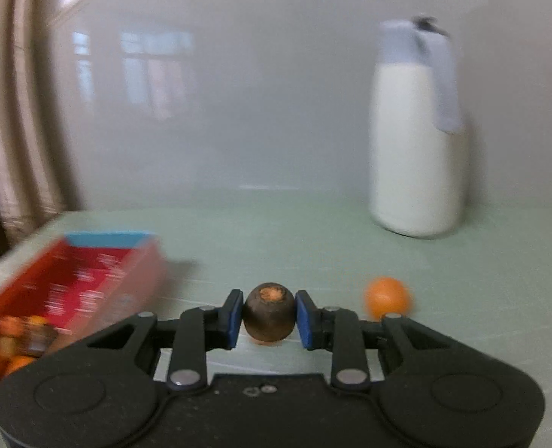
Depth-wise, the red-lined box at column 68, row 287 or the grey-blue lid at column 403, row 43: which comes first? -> the grey-blue lid
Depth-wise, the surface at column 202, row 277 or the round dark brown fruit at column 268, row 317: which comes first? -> the round dark brown fruit at column 268, row 317
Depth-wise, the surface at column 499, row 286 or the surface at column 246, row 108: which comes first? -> the surface at column 499, row 286
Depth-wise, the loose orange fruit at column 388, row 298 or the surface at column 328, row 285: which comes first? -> the loose orange fruit at column 388, row 298
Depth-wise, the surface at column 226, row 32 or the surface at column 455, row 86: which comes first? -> the surface at column 455, row 86
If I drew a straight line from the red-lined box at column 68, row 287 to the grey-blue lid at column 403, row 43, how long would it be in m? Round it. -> roughly 0.50 meters
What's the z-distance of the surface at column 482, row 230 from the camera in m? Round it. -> roughly 0.31 meters
